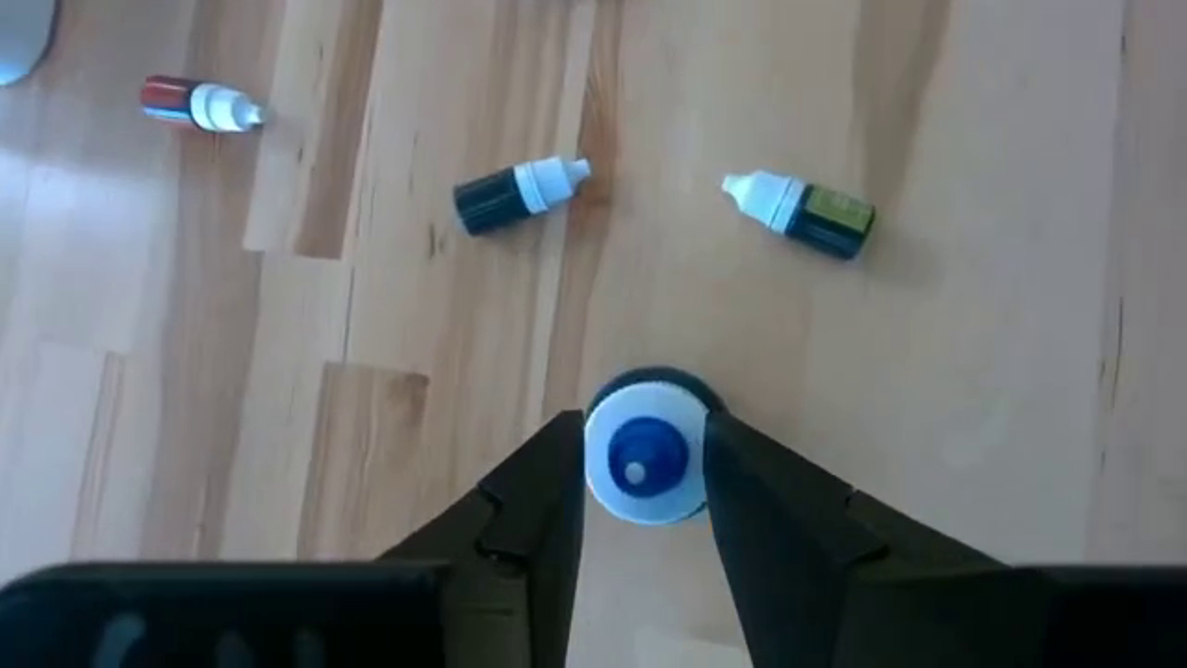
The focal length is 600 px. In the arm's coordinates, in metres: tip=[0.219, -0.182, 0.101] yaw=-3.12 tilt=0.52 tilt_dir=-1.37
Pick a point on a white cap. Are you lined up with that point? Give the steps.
White cap: pixel (768, 193)
Going straight down, the gripper lands at: (653, 444)
Gap right in the picture ≈ 0.038 m
Gap up in the picture ≈ 0.080 m
Picture right, in the arm's axes = (cos(yaw), sin(yaw)) = (cos(-3.12), sin(-3.12)) = (-1.000, -0.022)
Picture up, in the arm's axes = (-sin(yaw), cos(yaw)) = (0.022, -1.000)
Move = gap right · picture right + gap up · picture up = 0.038 · (-1.000, -0.022) + 0.080 · (0.022, -1.000) = (-0.036, -0.081) m
Target = tip + move = (0.219, -0.182) + (-0.036, -0.081) = (0.183, -0.263) m
Length of the move = √((-0.036)² + (-0.081)²) = 0.089 m
Lined up (within 0.02 m)? 0.089 ≥ 0.02, so no
